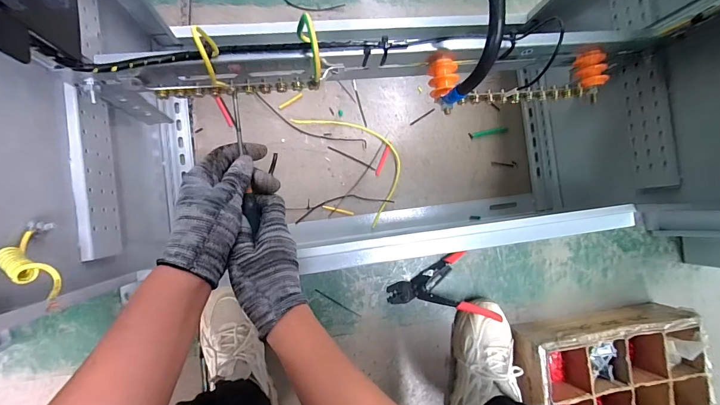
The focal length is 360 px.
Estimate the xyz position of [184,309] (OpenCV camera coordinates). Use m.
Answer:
(-0.143, 0.087, 0.295)

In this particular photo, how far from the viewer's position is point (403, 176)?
2.180ft

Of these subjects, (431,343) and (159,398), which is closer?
(159,398)

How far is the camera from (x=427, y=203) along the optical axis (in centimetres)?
67.3

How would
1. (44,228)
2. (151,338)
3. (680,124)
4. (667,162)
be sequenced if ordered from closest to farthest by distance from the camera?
(151,338)
(44,228)
(667,162)
(680,124)

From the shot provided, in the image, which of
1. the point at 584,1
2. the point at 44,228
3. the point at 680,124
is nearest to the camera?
the point at 44,228

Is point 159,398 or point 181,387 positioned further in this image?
point 181,387

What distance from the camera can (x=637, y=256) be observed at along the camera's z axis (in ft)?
2.379

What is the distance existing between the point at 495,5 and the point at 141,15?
448 millimetres

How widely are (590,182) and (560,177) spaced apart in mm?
66

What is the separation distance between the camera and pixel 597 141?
567mm

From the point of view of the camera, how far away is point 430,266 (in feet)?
2.189

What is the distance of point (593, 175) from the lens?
0.587 metres

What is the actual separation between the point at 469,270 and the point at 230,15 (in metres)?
0.639

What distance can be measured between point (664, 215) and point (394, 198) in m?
0.714

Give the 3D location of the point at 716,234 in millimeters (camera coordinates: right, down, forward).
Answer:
(760, 69, 741)

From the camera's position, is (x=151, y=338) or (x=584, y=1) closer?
(x=151, y=338)

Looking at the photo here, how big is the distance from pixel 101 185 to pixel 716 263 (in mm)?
1206

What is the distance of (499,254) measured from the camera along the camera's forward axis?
0.684 meters

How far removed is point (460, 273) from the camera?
67.4cm

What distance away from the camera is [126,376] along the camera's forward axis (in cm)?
25.5

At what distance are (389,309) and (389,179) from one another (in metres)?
0.240

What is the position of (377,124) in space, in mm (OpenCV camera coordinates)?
(34, -146, 663)
